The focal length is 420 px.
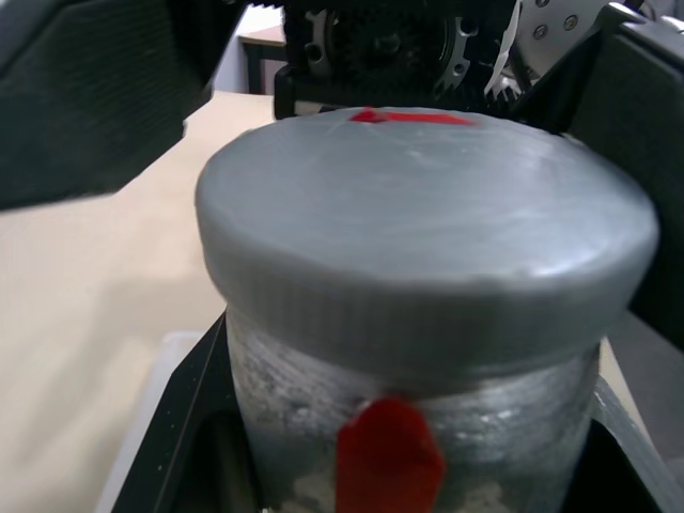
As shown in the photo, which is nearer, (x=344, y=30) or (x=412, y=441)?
(x=412, y=441)

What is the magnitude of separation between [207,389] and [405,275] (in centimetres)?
3.5

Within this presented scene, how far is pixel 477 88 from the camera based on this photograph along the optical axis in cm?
12.6

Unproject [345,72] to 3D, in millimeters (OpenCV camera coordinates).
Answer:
(2, -55, 124)

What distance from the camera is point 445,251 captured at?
53 millimetres

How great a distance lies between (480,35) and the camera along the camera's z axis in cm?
11.4

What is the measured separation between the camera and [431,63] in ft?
0.396

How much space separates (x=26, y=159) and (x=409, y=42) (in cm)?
9.7

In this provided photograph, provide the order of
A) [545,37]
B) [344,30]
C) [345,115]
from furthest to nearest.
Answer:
1. [545,37]
2. [344,30]
3. [345,115]

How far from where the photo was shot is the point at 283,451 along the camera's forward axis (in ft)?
0.200

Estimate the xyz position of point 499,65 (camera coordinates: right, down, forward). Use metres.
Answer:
(0.047, -0.057, 0.125)

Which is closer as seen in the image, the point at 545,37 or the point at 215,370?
the point at 215,370

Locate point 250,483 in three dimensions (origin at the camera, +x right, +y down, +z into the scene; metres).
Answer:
(-0.014, 0.035, 0.064)

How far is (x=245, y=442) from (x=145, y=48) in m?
0.064

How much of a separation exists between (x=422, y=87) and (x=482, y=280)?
90mm

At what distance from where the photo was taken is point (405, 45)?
118 mm

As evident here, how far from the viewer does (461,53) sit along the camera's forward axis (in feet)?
0.388

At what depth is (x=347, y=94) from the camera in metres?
0.126

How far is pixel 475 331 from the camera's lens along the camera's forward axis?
0.053 meters

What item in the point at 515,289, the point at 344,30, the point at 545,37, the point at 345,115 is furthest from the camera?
the point at 545,37

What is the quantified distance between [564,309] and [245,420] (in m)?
0.048

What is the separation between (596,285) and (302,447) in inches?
1.80
